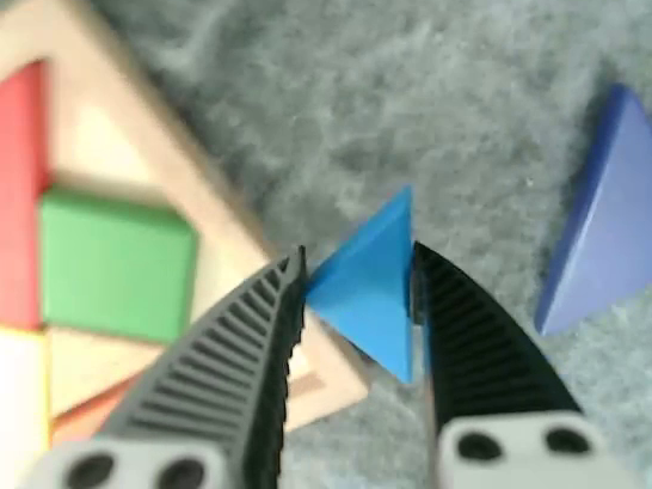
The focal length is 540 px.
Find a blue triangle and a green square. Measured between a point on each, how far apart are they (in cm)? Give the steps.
Blue triangle: at (635, 226), depth ≈ 12.5 cm
Green square: at (118, 258), depth ≈ 12.9 cm
Gap in the image plane ≈ 12.1 cm
Depth gap = 12.9 − 12.5 = 0.4 cm
Total distance = √(gap in the image plane² + depth gap²) = √(12.1² + 0.4²) = 12.1 cm
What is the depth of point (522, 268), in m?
0.140
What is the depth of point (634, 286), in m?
0.132
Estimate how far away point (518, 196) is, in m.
0.131
